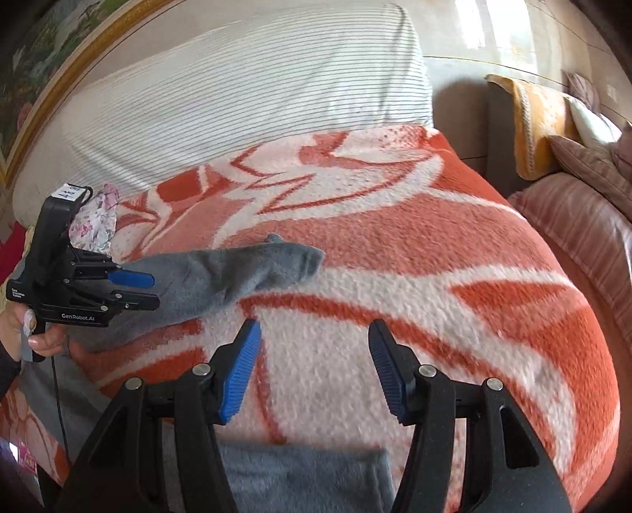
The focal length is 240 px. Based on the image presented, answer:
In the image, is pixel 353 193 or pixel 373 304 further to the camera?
pixel 353 193

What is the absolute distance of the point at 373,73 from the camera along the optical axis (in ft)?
1.249

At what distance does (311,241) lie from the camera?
28.6cm

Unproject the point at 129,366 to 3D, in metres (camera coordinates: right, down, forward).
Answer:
(-0.235, 0.135, 0.222)

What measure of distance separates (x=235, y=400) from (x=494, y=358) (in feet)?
0.645

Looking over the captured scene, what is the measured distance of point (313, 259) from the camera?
0.219m

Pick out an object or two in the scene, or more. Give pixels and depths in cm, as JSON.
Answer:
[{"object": "orange-and-white blanket", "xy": [395, 276], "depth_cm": 22.6}]

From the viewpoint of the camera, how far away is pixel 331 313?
218 mm

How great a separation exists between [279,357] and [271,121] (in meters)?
0.432

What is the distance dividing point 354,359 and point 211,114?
50.9 centimetres

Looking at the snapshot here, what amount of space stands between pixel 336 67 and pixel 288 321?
1.560 feet

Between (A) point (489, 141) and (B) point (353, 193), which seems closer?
(B) point (353, 193)

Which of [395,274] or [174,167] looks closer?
[395,274]

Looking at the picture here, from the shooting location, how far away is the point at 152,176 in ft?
1.485

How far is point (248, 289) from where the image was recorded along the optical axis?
0.236 metres

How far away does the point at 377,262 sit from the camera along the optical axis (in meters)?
0.244

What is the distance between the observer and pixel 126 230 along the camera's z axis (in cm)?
47.9

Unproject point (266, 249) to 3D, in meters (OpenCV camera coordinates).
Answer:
(-0.044, -0.010, 0.226)
